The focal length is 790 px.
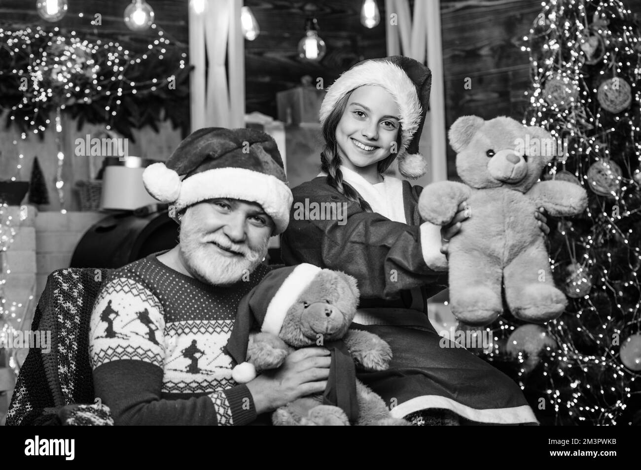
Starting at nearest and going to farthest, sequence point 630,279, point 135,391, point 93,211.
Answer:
point 135,391 → point 630,279 → point 93,211

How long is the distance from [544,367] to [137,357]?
2.23 m

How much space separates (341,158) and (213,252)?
0.58 meters

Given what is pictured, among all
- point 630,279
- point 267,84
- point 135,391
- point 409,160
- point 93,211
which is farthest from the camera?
point 267,84

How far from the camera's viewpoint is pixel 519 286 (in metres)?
1.63

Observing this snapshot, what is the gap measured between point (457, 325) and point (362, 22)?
223cm

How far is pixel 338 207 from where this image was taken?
78.2 inches

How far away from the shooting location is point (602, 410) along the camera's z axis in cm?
328

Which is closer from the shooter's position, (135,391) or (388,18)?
(135,391)

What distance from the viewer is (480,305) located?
62.0 inches

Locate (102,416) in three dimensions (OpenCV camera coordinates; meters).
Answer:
(-0.42, 0.35, 1.52)

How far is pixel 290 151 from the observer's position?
477 centimetres

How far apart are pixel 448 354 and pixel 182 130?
10.3 feet

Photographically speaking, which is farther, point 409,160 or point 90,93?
point 90,93

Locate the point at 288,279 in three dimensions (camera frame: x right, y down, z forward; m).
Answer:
(-0.07, 0.09, 1.69)

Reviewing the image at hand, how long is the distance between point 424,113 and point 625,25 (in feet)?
5.59

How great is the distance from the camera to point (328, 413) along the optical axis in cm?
157

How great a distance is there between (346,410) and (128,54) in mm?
3405

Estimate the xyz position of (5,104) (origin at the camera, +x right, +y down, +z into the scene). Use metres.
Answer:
(-1.67, -0.69, 4.22)

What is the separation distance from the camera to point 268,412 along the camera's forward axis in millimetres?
1665

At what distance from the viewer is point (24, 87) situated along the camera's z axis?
164 inches

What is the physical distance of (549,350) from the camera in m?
3.35

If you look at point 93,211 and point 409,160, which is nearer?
point 409,160
